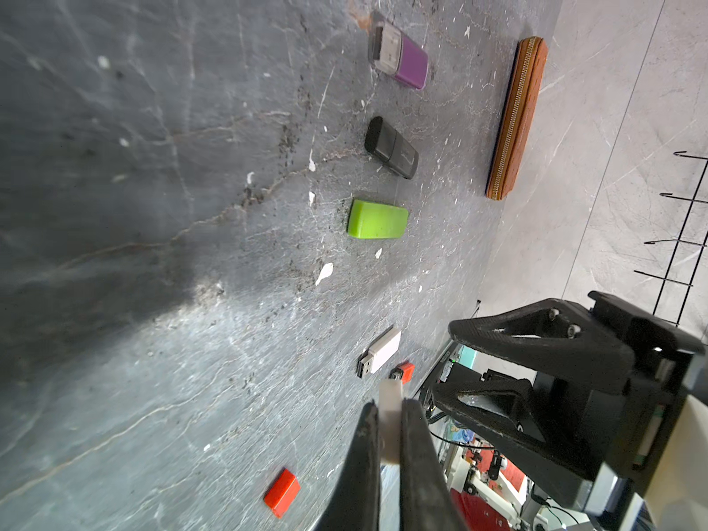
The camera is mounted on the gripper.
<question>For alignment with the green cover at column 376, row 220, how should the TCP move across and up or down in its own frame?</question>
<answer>left 8 millimetres; up 31 millimetres</answer>
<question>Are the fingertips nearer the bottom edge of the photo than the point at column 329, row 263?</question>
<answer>yes</answer>
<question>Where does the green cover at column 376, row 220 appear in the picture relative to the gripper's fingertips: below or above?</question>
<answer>above</answer>
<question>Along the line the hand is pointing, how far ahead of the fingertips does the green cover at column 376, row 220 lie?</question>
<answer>88 millimetres</answer>
